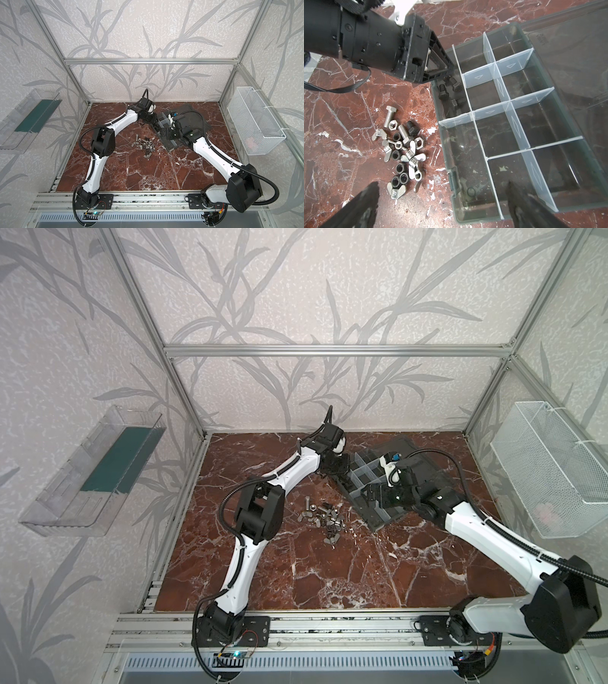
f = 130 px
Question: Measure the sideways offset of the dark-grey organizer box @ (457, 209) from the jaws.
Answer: 2.9cm to the right

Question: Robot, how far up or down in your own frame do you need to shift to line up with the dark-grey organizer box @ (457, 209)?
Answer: 13.2cm down

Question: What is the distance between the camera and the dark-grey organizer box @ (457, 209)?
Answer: about 20.6cm

